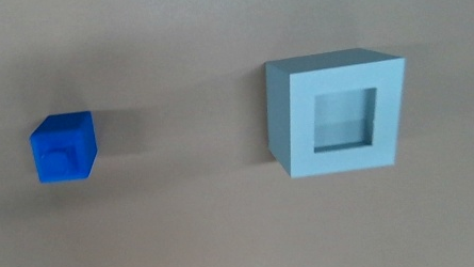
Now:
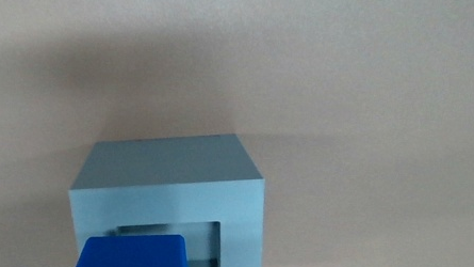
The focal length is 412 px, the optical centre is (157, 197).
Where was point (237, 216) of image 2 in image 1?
[387, 83]
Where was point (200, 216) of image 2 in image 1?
[365, 84]
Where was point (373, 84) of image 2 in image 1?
[452, 4]
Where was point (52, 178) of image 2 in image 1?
[233, 90]
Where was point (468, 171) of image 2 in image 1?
out of view
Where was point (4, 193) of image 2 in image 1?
[199, 104]
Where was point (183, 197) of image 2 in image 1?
[356, 73]
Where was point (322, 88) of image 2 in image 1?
[417, 10]
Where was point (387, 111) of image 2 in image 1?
[461, 22]
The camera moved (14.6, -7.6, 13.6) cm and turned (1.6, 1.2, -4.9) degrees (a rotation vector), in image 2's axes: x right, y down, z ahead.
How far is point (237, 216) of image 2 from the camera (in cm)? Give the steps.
In image 1: (387, 83)
Lens distortion: small
With the camera's turn undone = (387, 83) rotated by (-1.6, -1.2, 4.9) degrees = (383, 116)
Shift in x = 383 - 237 = 146 px
Pixels from centre = 383 - 157 = 226 px
Depth = (focal length * move right - pixels from centre * move ahead) / shift = (412 * 14.6 - 226 * 13.6) / 146 = (6015.2 - 3073.6) / 146 = 2941.6 / 146 = 20.1 cm
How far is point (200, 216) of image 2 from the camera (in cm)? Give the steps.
In image 1: (365, 84)
Lens distortion: small
With the camera's turn undone = (365, 84) rotated by (-1.6, -1.2, 4.9) degrees = (361, 115)
Shift in x = 361 - 200 = 161 px
Pixels from centre = 361 - 157 = 204 px
Depth = (focal length * move right - pixels from centre * move ahead) / shift = (412 * 14.6 - 204 * 13.6) / 161 = (6015.2 - 2774.4) / 161 = 3240.8 / 161 = 20.1 cm
